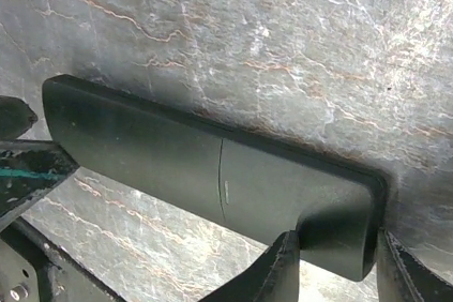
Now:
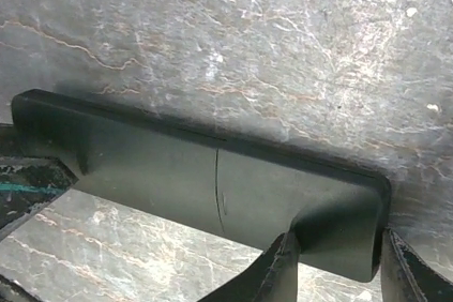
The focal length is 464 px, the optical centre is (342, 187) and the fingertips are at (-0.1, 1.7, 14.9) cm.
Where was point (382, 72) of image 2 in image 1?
[439, 52]
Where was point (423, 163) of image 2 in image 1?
out of view
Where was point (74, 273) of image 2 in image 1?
[116, 244]
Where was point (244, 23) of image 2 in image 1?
out of view
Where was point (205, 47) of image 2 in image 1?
[250, 20]
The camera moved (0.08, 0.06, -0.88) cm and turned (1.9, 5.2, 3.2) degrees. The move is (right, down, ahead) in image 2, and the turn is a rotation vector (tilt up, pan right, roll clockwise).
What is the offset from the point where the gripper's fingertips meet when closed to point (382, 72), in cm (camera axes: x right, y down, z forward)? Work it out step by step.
In image 1: (439, 52)
Lens distortion: small
Corrected for the turn = (439, 52) rotated by (-1.9, -5.2, -3.2) degrees = (388, 66)
Shift in x = 388 - 382 = 6 px, too small to triangulate
Depth ≈ 13.1 cm
Right of the camera = (x - centre x) * depth / focal length = (382 - 342) * 13.1 / 464 = 1.1 cm
Down from the camera = (y - centre y) * depth / focal length = (72 - 187) * 13.1 / 464 = -3.2 cm
From the fingertips = (right, down, depth) - fingertips = (1.1, -3.2, 13.1) - (-0.1, 1.7, 14.9) = (1.2, -4.9, -1.8) cm
Between the fingers? no
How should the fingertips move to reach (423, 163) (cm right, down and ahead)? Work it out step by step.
In image 1: out of view, so can't triangulate
Depth ≈ 13.7 cm
Right of the camera = (x - centre x) * depth / focal length = (423 - 342) * 13.7 / 464 = 2.4 cm
Down from the camera = (y - centre y) * depth / focal length = (163 - 187) * 13.7 / 464 = -0.7 cm
From the fingertips = (right, down, depth) - fingertips = (2.4, -0.7, 13.7) - (-0.1, 1.7, 14.9) = (2.5, -2.4, -1.2) cm
Between the fingers? no
